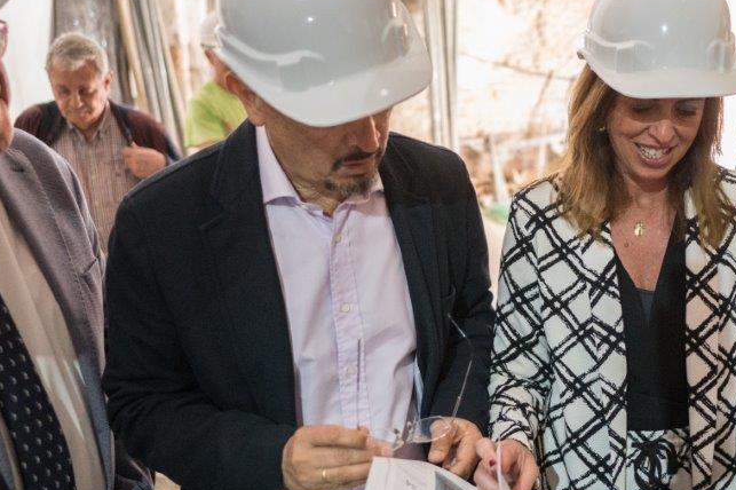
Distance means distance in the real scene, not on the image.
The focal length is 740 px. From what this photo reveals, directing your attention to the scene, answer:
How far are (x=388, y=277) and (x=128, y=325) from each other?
472 mm

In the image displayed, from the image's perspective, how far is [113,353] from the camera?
144 centimetres

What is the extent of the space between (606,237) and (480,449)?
0.50m

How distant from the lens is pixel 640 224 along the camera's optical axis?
1519 mm

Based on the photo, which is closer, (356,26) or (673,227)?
(356,26)

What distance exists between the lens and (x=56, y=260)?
1.54 meters

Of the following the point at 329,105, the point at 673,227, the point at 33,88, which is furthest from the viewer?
the point at 33,88

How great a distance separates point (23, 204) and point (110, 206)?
211 cm

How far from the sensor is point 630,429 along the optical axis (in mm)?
1430

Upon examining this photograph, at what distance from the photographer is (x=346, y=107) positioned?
124cm

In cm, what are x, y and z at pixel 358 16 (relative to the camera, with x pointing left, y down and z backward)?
(1, -37, -126)

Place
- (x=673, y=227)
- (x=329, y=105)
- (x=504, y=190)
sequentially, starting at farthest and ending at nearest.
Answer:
(x=504, y=190)
(x=673, y=227)
(x=329, y=105)

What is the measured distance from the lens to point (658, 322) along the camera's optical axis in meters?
1.43

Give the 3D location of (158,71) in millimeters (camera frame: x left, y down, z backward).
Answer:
(1764, -1485, -7047)

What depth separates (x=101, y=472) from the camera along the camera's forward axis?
59.5 inches

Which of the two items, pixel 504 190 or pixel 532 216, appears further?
pixel 504 190

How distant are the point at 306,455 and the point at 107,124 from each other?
274 cm

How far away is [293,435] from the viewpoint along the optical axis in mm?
1239

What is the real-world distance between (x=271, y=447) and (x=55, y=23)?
4.68 meters

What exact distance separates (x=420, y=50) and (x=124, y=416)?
2.80 ft

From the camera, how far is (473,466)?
136 cm

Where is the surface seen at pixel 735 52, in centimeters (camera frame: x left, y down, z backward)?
(-73, -38, -140)

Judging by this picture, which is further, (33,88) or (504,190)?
(504,190)
